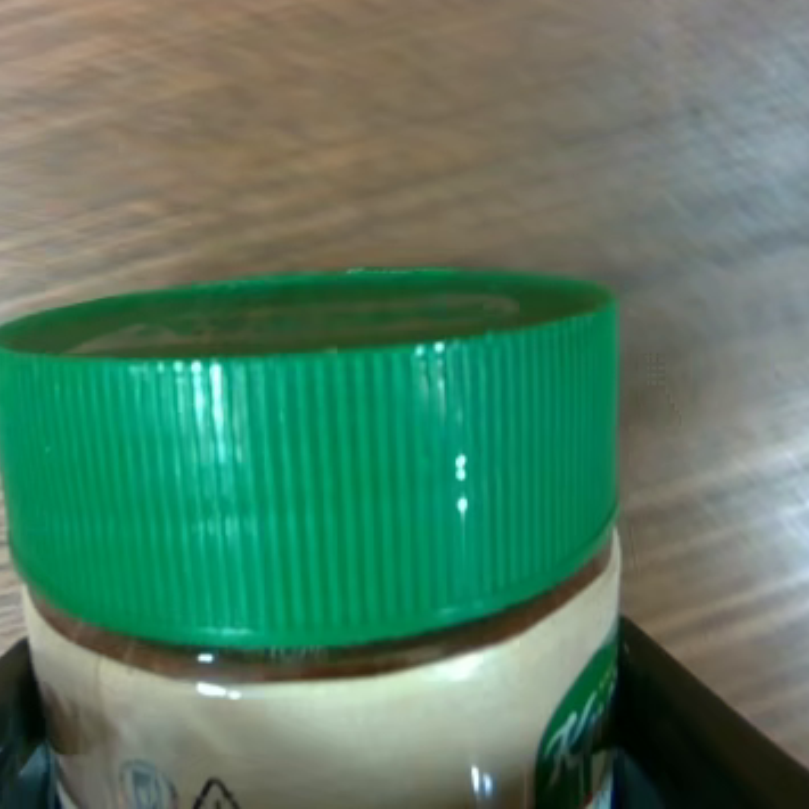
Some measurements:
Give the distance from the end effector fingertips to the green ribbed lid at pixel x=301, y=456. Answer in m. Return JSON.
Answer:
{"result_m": 0.046}
